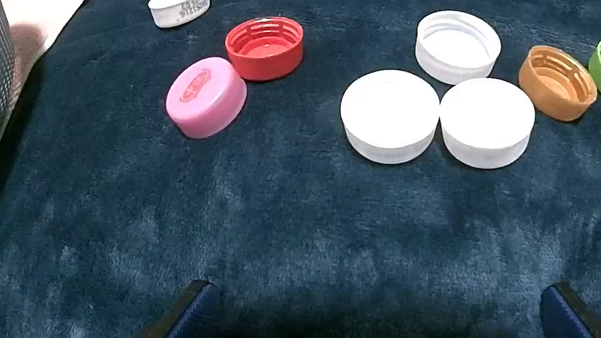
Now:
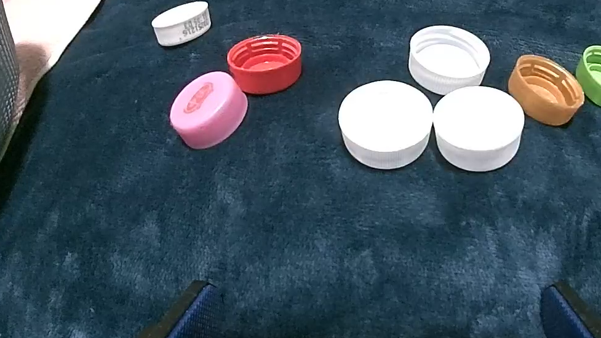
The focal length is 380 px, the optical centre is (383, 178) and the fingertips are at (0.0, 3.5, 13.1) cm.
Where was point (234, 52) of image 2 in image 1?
[232, 36]
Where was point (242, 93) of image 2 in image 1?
[241, 80]
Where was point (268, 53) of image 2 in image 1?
[268, 36]
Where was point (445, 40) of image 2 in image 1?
[454, 26]
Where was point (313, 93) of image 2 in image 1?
[314, 79]
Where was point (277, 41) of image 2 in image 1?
[278, 24]
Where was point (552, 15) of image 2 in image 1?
[565, 2]
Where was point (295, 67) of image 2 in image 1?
[297, 52]
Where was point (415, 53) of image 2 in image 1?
[422, 39]
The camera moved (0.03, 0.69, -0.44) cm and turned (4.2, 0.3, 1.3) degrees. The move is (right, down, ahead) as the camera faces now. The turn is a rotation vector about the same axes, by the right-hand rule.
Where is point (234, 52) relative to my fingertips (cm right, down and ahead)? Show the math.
Match in image 1: (232, 36)
Lens distortion: too large to triangulate
Depth ≈ 13.7 cm
Right of the camera ≈ -6.0 cm
Down from the camera ≈ -5.0 cm
Offset = (right, down, depth) - fingertips = (-6.0, -5.0, 13.7) - (0.0, 3.5, 13.1) = (-6.0, -8.5, 0.6) cm
Would closing now pinch that exact spot? no
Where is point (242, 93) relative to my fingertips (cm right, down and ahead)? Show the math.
Match in image 1: (241, 80)
Lens distortion: large, but it mostly cancels out here
Corrected for the turn = (241, 80) rotated by (-4.2, -0.3, -1.3) degrees = (239, 112)
Shift in y = 112 - 93 = 19 px
Pixels from centre = 112 - 178 = -66 px
Depth = (focal length × move down - pixels from centre × move ahead) / shift = (380 × 0.69 - (-66) × (-0.44)) / 19 = (262.2 - 29.04) / 19 = 233.16 / 19 = 12.3 cm
Right of the camera ≈ -4.9 cm
Down from the camera ≈ -2.9 cm
Offset = (right, down, depth) - fingertips = (-4.9, -2.9, 12.3) - (0.0, 3.5, 13.1) = (-4.9, -6.4, -0.8) cm
Would closing now pinch that exact spot? no
